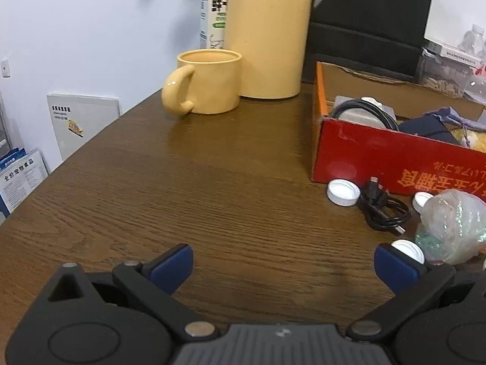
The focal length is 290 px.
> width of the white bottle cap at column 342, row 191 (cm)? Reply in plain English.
Just about 3 cm.
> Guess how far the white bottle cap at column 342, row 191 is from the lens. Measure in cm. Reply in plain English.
Depth: 26 cm.
